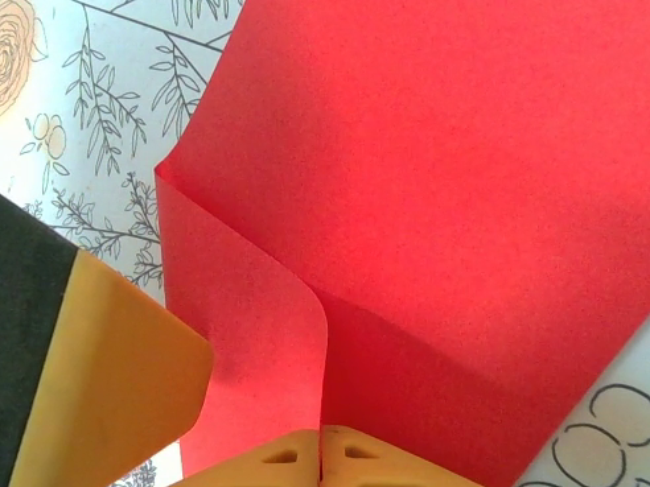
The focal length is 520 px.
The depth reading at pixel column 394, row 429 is 88 millimeters.
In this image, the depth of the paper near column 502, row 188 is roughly 83 millimeters.
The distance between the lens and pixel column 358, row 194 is 96 millimeters.
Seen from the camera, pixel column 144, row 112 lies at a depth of 131 millimeters.
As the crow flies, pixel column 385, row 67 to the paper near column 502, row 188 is 32 millimeters.
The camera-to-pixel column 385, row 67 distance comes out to 96 millimeters.
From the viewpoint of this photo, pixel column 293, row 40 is 107 millimeters away.
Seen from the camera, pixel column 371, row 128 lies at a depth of 96 millimeters.
